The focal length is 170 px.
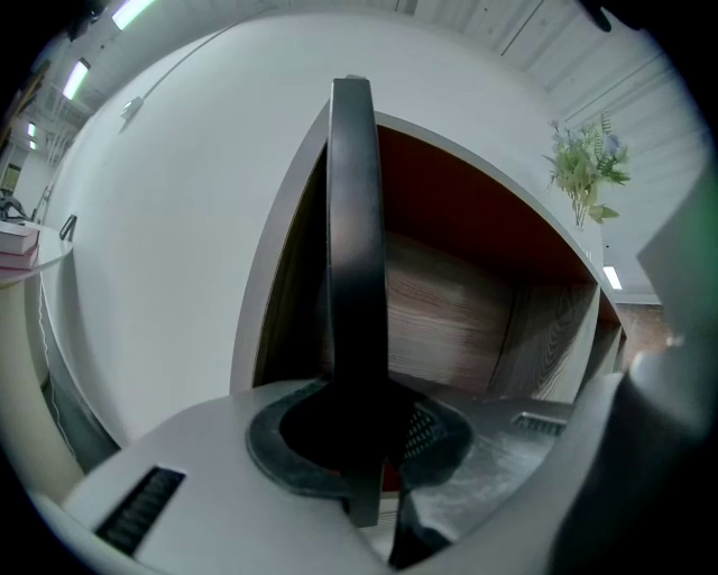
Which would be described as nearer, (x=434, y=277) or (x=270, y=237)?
(x=270, y=237)

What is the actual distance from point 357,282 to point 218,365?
0.25 meters

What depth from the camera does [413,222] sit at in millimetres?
165

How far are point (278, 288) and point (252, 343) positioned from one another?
0.03 metres

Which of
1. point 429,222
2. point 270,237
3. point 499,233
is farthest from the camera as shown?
point 429,222

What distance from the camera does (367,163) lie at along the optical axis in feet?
0.22

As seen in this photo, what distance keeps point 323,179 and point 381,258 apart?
5.8 cm

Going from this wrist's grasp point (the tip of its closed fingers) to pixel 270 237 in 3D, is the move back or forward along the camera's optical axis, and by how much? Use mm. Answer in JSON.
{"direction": "back", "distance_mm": 49}

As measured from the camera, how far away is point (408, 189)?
0.11 meters

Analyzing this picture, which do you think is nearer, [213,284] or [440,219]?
[440,219]

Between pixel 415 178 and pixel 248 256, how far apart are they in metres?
0.20

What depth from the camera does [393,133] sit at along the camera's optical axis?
0.224 ft

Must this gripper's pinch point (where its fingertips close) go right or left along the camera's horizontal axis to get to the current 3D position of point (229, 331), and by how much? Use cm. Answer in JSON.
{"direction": "left", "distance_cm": 17.6}

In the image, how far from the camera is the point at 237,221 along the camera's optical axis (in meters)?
0.19

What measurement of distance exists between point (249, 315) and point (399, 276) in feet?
0.57

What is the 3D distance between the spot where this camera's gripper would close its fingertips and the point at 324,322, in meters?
0.10

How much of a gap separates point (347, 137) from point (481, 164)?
7.5 cm

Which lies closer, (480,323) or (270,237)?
(270,237)

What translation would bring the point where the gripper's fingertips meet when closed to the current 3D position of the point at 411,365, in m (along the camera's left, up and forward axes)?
(-0.060, -0.049, 0.095)

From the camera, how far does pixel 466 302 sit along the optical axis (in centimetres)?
21.4

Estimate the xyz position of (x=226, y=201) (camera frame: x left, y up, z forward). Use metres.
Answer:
(0.185, 0.120, 0.186)

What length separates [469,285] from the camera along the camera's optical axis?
0.706 feet

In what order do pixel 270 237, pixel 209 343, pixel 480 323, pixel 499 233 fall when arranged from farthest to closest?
1. pixel 480 323
2. pixel 209 343
3. pixel 499 233
4. pixel 270 237

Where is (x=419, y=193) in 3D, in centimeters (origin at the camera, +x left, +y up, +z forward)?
(-4.6, 7.1, 11.5)

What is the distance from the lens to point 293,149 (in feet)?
0.64

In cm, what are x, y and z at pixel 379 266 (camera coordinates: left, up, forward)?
(-0.9, 0.9, 7.0)

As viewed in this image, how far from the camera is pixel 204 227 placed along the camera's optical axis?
0.18 metres
